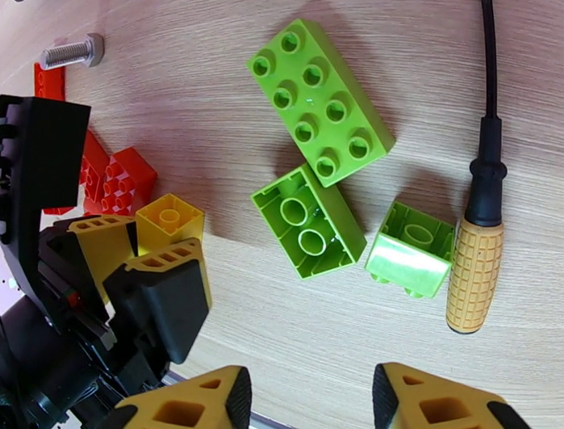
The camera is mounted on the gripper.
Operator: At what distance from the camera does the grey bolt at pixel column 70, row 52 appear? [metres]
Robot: 0.178m.
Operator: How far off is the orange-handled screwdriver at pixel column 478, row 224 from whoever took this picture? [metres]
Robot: 0.116m.
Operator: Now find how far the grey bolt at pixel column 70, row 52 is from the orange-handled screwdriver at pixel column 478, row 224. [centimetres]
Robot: 26.1cm.
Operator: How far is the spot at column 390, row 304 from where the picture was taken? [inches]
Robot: 6.7in.
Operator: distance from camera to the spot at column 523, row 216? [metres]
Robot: 0.119m.
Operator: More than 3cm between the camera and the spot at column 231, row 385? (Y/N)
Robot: Y.
